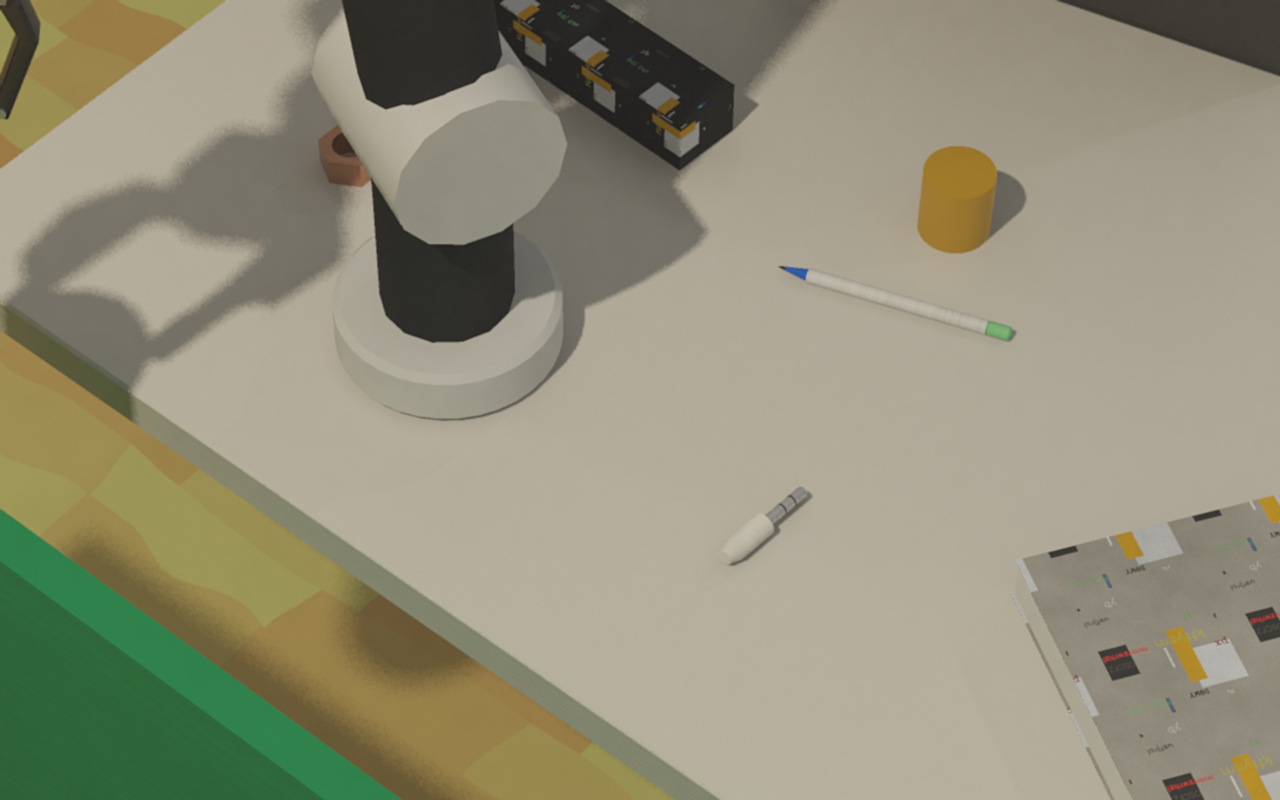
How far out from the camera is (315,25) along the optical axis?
193.6 centimetres

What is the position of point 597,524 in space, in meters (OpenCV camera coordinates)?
(-0.022, 0.064, 1.697)

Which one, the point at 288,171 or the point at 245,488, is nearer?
the point at 245,488

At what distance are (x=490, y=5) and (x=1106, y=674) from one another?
0.440 meters

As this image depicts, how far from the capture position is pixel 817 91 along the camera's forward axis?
190.5cm

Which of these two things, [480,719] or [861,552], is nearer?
[861,552]

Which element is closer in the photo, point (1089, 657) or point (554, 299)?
point (1089, 657)

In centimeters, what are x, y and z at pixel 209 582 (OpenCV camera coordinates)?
(-32.5, 13.8, 249.9)

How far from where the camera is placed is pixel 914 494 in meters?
1.712

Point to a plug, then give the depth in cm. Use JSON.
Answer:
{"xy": [757, 529], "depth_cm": 168.1}

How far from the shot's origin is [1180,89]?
190.9 centimetres

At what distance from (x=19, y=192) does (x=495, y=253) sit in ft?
1.025

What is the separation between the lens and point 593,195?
6.066ft

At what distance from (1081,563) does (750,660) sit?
0.172 meters

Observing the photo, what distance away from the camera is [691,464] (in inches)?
67.86

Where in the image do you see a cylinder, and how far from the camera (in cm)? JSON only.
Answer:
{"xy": [956, 199], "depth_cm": 179.1}

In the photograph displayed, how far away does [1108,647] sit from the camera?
1.617m

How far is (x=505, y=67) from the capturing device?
1614 mm

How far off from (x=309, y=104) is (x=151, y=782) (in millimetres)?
553
